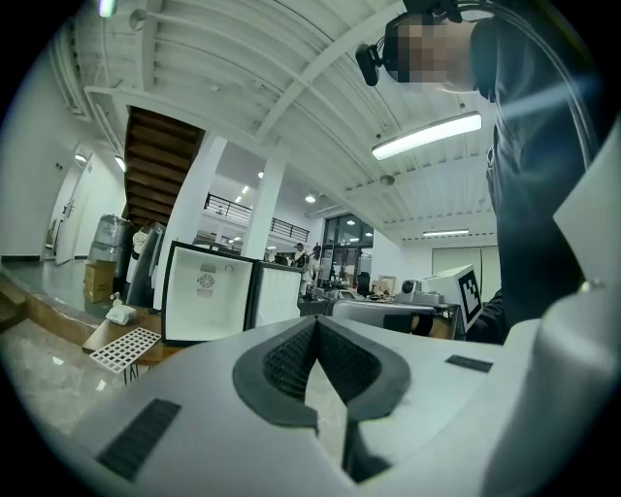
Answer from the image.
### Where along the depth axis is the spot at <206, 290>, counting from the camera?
I'd estimate 2.4 ft.

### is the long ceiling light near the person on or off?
the long ceiling light is switched on.

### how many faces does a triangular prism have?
five faces

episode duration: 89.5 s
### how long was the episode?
89.5 s

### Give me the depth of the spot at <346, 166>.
Looks like 7.3 ft.

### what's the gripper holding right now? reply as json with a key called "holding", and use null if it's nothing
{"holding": null}

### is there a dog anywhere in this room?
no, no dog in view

